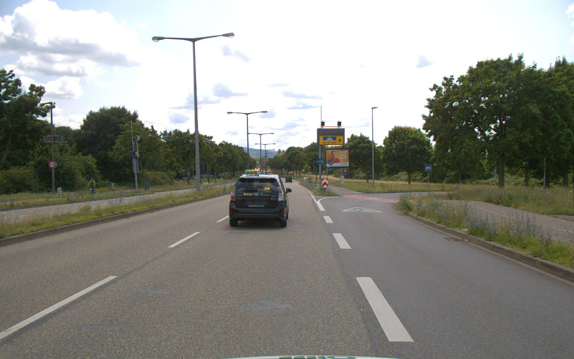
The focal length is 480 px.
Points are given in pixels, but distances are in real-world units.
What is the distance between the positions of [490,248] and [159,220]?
10.3 metres

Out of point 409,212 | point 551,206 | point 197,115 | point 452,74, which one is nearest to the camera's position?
point 551,206

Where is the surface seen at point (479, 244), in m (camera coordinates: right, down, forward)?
(4.35, 1.50, 11.17)

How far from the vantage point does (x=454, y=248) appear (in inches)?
411

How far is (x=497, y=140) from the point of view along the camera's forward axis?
43948mm

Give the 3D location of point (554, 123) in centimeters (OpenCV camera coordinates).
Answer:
(2288, -442, 4206)

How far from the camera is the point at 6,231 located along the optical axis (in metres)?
10.5

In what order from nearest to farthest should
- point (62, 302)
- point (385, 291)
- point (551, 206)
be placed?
point (62, 302) < point (385, 291) < point (551, 206)

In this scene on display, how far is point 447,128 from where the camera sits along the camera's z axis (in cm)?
4416

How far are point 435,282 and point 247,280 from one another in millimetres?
2734

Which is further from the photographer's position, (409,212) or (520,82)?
(520,82)

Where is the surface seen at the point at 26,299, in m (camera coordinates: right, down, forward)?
(-3.19, 1.41, 5.81)

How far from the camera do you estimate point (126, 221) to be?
15.6 m

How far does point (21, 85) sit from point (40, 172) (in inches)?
415

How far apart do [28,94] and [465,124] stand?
42.8 m

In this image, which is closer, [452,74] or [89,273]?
[89,273]

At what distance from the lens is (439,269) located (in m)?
8.04

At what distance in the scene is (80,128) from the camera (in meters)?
74.9

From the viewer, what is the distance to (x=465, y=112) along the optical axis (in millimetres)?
41791

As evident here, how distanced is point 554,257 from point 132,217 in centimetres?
1313

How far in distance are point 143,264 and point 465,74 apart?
142 feet

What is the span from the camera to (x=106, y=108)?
7786cm

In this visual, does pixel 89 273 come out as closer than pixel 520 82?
Yes
